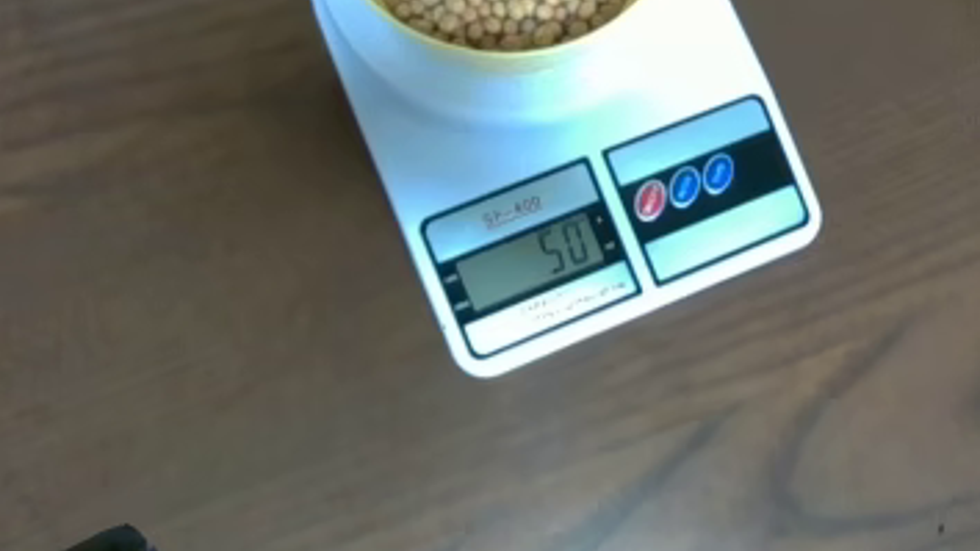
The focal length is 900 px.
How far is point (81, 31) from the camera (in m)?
0.346
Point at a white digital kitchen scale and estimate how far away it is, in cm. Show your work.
Location: (593, 181)
Endpoints: (377, 162), (734, 19)
Size in pixels = sqrt((734 - 377)^2 + (162 - 19)^2) = 385 px
Actual size ≈ 14.8 cm
Distance from the camera = focal length * actual size / size in pixels = 900 * 14.8 / 385 = 34.6 cm
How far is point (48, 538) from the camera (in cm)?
31.2
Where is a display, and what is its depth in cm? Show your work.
Location: (552, 253)
Endpoints: (467, 287), (592, 237)
Size in pixels = sqrt((592 - 467)^2 + (287 - 237)^2) = 135 px
Actual size ≈ 5.0 cm
Distance from the camera = focal length * actual size / size in pixels = 900 * 5.0 / 135 = 33.3 cm
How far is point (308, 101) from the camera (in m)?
0.351
